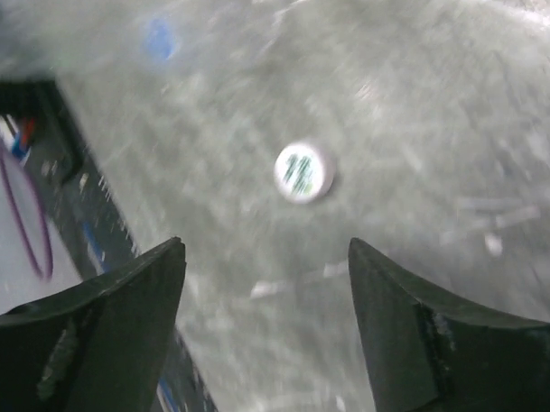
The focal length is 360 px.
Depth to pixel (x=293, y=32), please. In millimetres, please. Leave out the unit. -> 173
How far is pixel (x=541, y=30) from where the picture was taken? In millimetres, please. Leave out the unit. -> 122
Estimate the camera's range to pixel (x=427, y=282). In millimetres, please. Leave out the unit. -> 95
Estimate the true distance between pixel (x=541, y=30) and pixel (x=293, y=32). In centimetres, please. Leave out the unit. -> 10.2
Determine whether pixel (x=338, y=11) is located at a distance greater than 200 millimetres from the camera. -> nope
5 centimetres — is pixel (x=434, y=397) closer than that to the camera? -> nope
